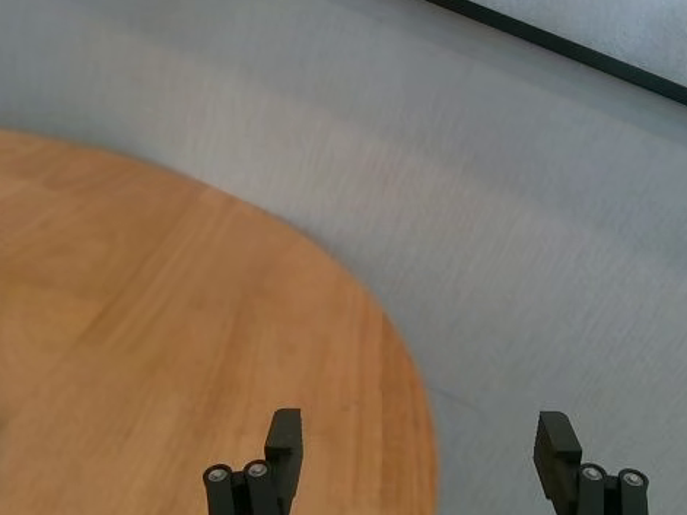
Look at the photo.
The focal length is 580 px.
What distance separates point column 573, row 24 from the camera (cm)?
The depth at point column 573, row 24 is 43.4 centimeters.

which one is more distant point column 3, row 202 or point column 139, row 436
Comparing point column 3, row 202 with point column 139, row 436, the object at greater depth is point column 3, row 202.

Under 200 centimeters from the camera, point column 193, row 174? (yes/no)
yes

